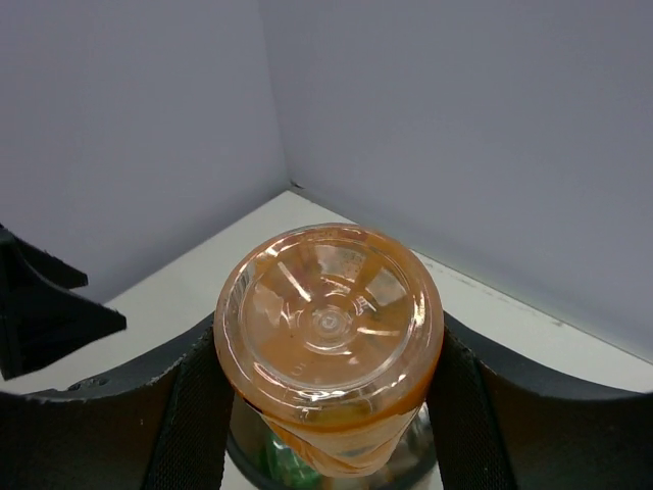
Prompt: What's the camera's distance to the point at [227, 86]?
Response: about 817 millimeters

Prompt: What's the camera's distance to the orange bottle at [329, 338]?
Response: about 101 millimeters

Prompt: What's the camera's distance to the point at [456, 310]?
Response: about 667 millimeters

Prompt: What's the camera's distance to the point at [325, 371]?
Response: about 94 millimeters

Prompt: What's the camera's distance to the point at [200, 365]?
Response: about 95 millimeters

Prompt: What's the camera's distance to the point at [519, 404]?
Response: about 67 millimeters

